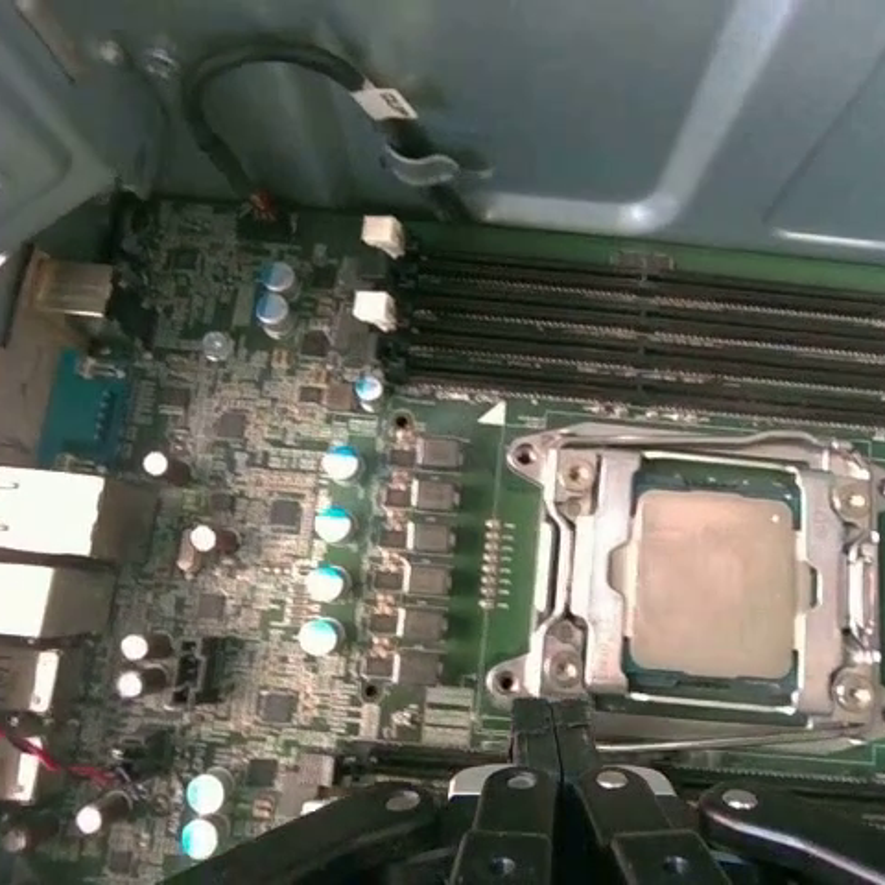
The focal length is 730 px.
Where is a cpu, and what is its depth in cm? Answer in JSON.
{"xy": [714, 587], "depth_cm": 17.3}
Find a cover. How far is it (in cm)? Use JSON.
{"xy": [601, 570], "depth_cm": 17.4}
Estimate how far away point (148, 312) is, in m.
0.19
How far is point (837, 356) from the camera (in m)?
0.19
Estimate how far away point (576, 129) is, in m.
0.17
